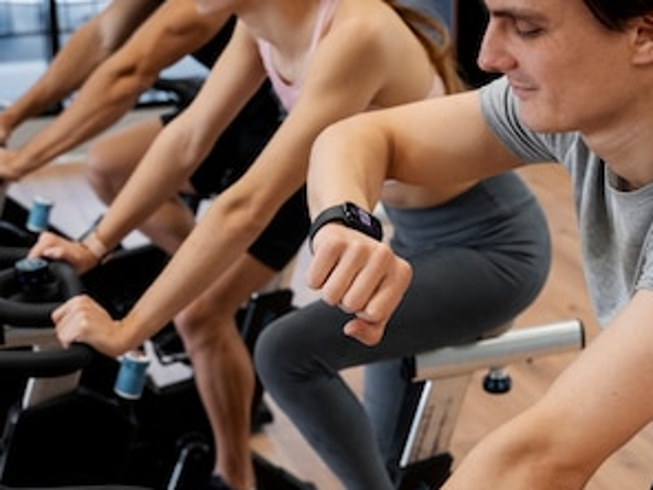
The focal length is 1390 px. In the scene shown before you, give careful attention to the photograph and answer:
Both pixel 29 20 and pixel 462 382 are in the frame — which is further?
pixel 29 20

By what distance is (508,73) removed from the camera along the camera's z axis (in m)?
1.36

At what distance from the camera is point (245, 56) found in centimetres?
261

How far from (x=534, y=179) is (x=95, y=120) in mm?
2840

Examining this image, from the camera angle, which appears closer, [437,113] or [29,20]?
[437,113]

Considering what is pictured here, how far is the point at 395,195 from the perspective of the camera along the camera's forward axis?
7.82ft

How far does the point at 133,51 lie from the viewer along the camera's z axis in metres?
2.99

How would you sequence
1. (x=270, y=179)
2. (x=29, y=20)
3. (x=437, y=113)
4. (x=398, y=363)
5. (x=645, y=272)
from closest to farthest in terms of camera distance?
(x=645, y=272) < (x=437, y=113) < (x=270, y=179) < (x=398, y=363) < (x=29, y=20)

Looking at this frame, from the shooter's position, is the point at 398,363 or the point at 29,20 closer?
the point at 398,363

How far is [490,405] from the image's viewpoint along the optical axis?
11.7ft

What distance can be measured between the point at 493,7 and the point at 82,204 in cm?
400

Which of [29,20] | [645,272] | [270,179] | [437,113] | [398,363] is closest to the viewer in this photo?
[645,272]

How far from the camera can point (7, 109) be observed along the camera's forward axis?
339 centimetres

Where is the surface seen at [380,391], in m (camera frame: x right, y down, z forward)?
(0.10, 0.27, 2.61)

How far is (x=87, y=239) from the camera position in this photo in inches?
96.6

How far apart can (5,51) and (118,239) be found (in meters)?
3.63

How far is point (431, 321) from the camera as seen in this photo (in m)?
2.27

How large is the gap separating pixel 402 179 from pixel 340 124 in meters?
0.11

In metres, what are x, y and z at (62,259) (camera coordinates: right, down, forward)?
(-0.43, 0.02, 2.28)

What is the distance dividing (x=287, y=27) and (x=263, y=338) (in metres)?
0.54

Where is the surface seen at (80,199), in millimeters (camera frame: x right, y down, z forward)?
(-921, -170, 5238)

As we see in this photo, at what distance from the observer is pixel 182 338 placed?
304 centimetres

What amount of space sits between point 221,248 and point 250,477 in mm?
957
